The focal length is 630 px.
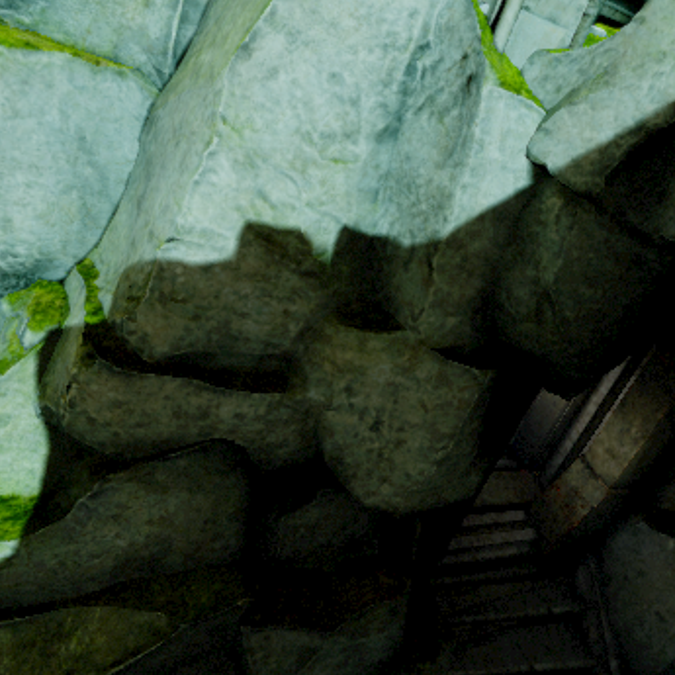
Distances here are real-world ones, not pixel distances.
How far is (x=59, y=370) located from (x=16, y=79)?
1772 mm

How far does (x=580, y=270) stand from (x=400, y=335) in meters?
1.28

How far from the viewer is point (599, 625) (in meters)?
8.07

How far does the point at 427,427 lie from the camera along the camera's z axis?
14.7 feet

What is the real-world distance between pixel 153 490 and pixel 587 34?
407 cm

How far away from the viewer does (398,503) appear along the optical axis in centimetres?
491

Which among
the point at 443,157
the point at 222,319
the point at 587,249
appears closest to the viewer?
the point at 587,249

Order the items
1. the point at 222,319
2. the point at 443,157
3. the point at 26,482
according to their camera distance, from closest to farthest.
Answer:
the point at 443,157 < the point at 222,319 < the point at 26,482

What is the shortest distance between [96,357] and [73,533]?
1.24 metres

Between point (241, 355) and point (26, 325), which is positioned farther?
point (26, 325)

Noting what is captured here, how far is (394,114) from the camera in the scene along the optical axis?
12.6 ft

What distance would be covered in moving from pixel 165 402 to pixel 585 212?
2.89 meters

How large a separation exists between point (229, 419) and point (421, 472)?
4.77 ft

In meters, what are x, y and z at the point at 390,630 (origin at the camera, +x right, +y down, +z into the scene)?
(0.48, 2.48, 5.25)

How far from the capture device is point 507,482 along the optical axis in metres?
9.00

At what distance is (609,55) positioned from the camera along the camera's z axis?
3294mm

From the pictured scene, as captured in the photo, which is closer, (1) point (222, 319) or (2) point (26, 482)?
(1) point (222, 319)

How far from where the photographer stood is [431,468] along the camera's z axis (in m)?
4.68

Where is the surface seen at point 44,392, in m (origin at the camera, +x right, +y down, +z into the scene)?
(-1.85, 0.36, 4.49)

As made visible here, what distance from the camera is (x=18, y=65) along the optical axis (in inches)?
163

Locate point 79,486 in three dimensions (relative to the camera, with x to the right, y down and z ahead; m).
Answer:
(-1.64, 0.98, 4.47)

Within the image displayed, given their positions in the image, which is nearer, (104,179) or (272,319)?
(272,319)

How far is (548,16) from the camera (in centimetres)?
354
